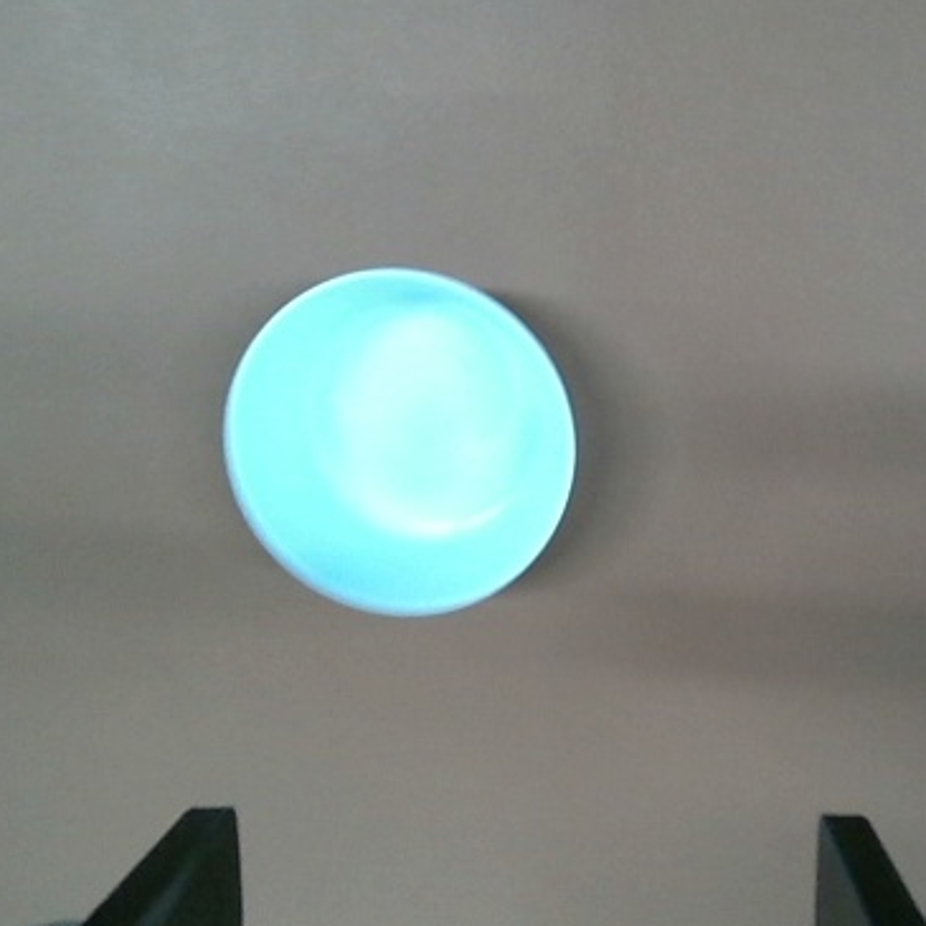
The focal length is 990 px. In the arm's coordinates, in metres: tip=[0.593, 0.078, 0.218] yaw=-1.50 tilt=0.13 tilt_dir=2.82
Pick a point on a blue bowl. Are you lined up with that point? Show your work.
Blue bowl: at (397, 412)
Going straight down, the gripper lands at: (595, 504)
Gap right in the image ~ -0.073 m
Gap up in the image ~ 0.036 m
Image right, in the arm's axes = (cos(yaw), sin(yaw)) = (cos(-1.50), sin(-1.50)) = (0.071, -0.997)
Image up, in the arm's axes = (-sin(yaw), cos(yaw)) = (0.997, 0.071)
Move = gap right * image right + gap up * image up = -0.073 * (0.071, -0.997) + 0.036 * (0.997, 0.071) = (0.031, 0.075) m
Goal = tip + move = (0.593, 0.078) + (0.031, 0.075) = (0.624, 0.153) m
Distance to move = sqrt(0.031**2 + 0.075**2) = 0.081 m
Lined up (within 0.02 m)? 0.081 >= 0.02, so no
